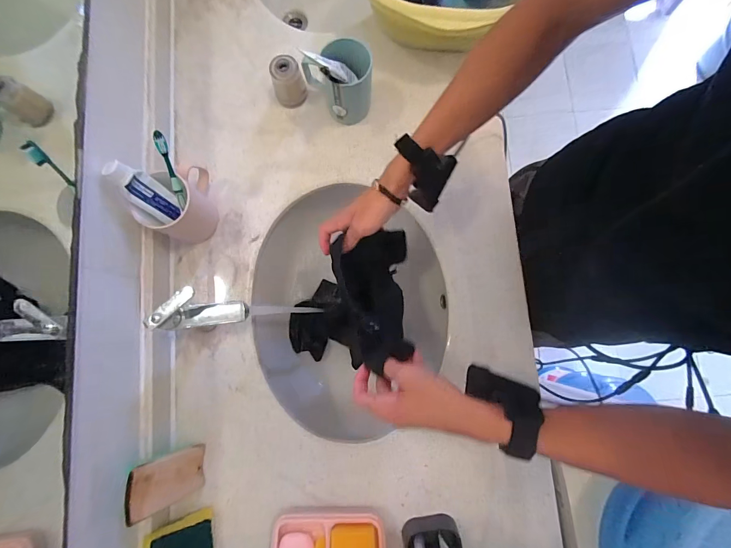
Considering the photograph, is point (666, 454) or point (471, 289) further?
point (471, 289)

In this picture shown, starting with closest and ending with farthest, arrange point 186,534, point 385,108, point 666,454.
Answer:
point 666,454 < point 186,534 < point 385,108

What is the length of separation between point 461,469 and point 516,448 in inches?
9.76

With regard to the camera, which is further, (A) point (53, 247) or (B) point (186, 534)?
(A) point (53, 247)

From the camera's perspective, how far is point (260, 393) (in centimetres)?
55.3

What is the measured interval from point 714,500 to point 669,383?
0.675ft

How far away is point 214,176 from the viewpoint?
23.34 inches

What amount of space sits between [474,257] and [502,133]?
0.22 m

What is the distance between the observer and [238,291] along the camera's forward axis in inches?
22.76

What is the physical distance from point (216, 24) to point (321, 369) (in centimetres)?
68.4

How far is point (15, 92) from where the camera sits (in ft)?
1.88

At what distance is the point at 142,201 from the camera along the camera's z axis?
0.50m

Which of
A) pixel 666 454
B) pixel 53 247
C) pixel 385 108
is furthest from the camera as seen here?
pixel 53 247

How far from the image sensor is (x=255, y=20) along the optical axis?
0.65 m

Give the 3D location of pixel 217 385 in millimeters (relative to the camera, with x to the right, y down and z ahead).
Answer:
(-237, 178, 559)

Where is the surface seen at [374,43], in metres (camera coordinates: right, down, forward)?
(0.017, -0.419, 0.635)

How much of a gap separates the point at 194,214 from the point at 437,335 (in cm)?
46.0

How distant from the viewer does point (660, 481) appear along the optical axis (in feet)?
0.94

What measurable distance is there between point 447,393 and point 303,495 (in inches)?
13.04

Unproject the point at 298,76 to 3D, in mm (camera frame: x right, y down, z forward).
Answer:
(-110, -326, 577)

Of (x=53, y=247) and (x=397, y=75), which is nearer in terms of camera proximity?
(x=397, y=75)

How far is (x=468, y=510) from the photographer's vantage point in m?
0.52

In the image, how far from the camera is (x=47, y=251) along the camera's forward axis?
736 millimetres
